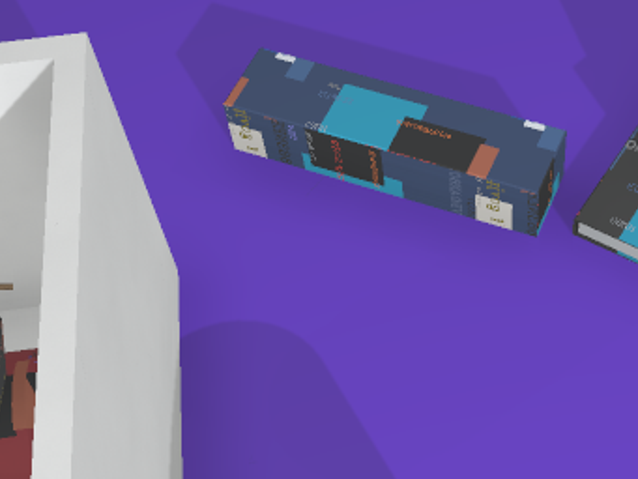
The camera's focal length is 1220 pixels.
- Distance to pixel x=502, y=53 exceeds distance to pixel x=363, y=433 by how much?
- The distance from the camera to pixel x=502, y=53 minus the distance to pixel x=363, y=433 comes out to 135 mm.
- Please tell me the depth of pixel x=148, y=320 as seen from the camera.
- The camera sees pixel x=148, y=320 at a depth of 550 mm.
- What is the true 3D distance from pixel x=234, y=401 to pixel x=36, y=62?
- The distance from pixel x=234, y=401 to pixel x=36, y=62 is 188 mm.
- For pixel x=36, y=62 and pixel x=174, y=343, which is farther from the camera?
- Of pixel x=36, y=62 and pixel x=174, y=343, the one sitting further away is pixel x=174, y=343.
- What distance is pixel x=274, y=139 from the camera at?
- From where the picture was taken, pixel x=274, y=139 is about 665 mm away.
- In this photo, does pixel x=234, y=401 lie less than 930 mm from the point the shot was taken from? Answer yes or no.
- yes
